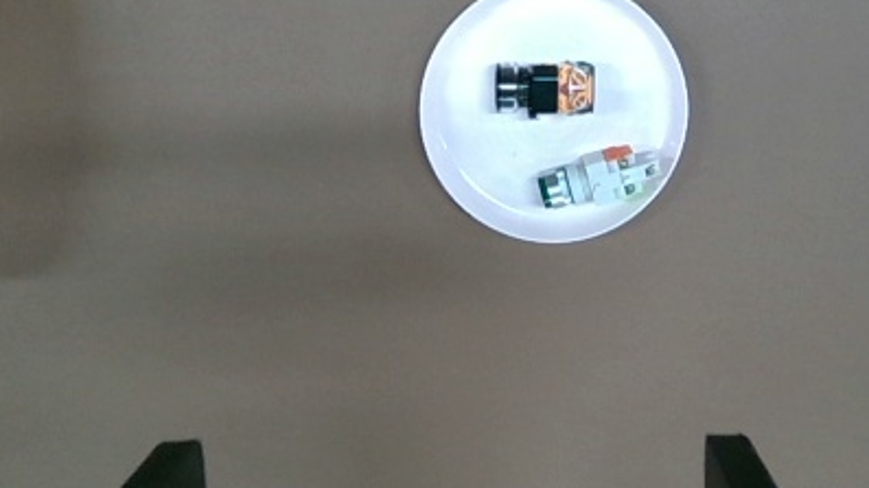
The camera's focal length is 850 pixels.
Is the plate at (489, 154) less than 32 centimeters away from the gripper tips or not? no
